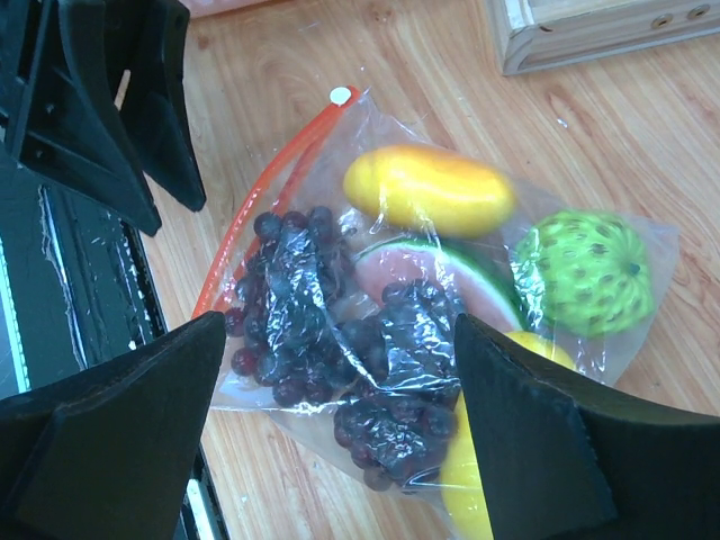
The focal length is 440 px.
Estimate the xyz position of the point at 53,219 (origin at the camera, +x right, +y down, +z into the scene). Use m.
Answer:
(-0.279, -0.044, 0.399)

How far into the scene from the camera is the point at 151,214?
0.819ft

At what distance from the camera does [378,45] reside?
0.379m

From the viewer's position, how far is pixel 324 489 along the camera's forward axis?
30.6 cm

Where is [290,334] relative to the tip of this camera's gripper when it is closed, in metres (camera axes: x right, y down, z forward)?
(-0.031, 0.019, 0.102)

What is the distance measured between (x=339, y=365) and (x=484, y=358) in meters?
0.132

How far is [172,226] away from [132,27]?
17.1 centimetres

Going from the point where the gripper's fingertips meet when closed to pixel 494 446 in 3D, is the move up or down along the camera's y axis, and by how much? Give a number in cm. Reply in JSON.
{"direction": "down", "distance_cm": 2.5}

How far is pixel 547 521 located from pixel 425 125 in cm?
31.9

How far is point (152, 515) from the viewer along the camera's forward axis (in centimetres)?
9.9

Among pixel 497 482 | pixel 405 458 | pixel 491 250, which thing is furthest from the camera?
pixel 491 250

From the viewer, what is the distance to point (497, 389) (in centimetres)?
10.5

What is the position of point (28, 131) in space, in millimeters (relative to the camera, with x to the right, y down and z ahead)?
(-170, -71, 224)

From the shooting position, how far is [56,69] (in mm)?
211

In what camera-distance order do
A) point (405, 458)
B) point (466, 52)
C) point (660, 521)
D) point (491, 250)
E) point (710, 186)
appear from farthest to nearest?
point (466, 52)
point (710, 186)
point (491, 250)
point (405, 458)
point (660, 521)

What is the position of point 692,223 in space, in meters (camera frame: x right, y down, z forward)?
(0.234, -0.031, 0.301)

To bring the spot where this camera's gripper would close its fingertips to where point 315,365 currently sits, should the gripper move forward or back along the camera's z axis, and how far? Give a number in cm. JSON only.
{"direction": "forward", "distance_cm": 9.3}

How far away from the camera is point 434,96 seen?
358mm

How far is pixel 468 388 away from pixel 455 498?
12.0 centimetres

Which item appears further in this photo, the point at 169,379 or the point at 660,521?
the point at 169,379

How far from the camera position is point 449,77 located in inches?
14.17

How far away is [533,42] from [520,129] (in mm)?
61

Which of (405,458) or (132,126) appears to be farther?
(132,126)

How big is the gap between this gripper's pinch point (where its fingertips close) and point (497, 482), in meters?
0.068

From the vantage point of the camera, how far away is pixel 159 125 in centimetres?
27.2

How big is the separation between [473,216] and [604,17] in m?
0.181

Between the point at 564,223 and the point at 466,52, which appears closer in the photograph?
the point at 564,223
